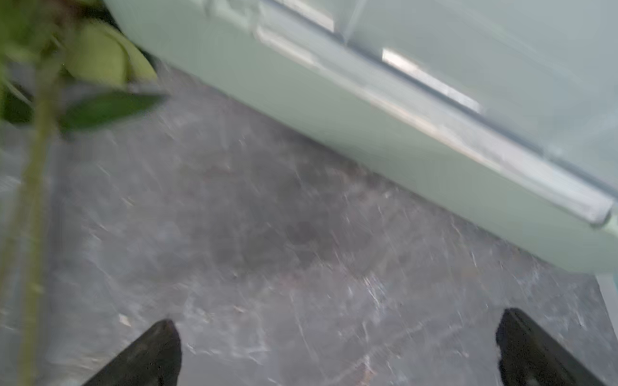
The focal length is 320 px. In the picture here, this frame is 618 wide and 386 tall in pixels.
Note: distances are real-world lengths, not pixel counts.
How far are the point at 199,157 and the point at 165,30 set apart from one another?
76 millimetres

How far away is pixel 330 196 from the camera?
0.237 meters

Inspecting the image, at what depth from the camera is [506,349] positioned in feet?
0.295

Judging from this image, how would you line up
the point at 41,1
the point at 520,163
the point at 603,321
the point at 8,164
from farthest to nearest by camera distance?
the point at 603,321 > the point at 8,164 > the point at 41,1 > the point at 520,163

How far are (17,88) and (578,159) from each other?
1.071ft

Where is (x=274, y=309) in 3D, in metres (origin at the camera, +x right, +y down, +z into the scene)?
(-0.020, 0.067, 0.209)

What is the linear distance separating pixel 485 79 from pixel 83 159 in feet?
0.762

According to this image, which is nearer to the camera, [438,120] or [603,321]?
[438,120]

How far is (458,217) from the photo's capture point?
0.259m

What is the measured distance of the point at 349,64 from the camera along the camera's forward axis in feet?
0.450

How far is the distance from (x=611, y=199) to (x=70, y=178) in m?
0.297

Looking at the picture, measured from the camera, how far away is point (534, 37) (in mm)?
115

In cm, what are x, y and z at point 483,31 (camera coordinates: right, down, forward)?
(7.2, -6.2, 12.1)

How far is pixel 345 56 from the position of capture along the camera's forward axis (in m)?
0.136

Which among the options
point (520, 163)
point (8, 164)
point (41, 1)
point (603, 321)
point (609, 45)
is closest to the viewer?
point (609, 45)

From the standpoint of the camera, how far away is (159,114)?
0.740 ft

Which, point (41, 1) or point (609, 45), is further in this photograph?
point (41, 1)

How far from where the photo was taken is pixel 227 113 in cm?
23.7

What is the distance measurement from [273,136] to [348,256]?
3.89 inches

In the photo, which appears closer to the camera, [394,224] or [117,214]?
[117,214]

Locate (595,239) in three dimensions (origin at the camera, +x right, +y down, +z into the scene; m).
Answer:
(0.176, 0.026, 0.185)

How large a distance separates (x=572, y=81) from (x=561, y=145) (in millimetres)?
37

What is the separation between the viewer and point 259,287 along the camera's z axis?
0.689 feet
